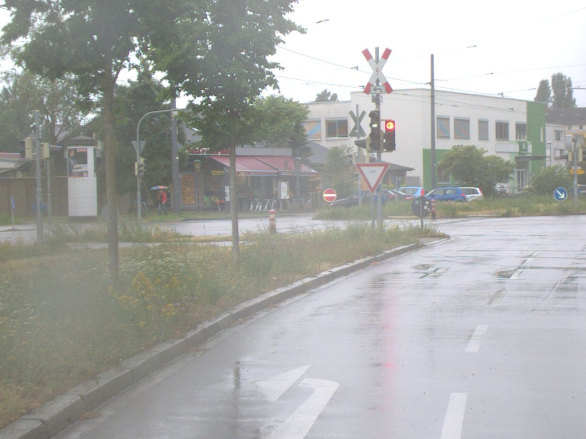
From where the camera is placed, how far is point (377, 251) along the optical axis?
1281 inches

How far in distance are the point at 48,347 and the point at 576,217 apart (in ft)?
192

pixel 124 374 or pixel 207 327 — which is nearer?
pixel 124 374

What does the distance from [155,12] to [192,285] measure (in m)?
3.41

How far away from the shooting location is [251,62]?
23.5 m

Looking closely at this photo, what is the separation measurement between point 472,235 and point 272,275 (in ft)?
72.7

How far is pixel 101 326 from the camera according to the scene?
1345 centimetres

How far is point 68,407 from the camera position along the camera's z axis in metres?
9.93

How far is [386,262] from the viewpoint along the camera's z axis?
102ft

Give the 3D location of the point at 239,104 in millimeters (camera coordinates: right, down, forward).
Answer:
(-855, -1802, 24537)

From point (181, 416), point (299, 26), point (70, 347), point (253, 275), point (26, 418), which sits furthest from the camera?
point (299, 26)

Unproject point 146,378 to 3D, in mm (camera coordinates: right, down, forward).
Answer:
(-1138, 1230, 12049)

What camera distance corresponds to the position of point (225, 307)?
17773mm

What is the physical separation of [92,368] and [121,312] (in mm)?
3246

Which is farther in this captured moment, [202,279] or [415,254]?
[415,254]

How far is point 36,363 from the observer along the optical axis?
11036 millimetres

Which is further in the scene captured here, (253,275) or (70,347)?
(253,275)

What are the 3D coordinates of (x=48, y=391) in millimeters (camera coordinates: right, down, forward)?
(-1627, 1138, 10324)

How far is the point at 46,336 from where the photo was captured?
435 inches

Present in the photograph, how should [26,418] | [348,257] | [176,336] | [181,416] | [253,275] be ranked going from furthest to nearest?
[348,257] > [253,275] > [176,336] > [181,416] > [26,418]

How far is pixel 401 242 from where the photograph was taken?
3667 centimetres

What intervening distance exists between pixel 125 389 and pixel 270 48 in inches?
512

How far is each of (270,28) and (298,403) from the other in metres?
13.2
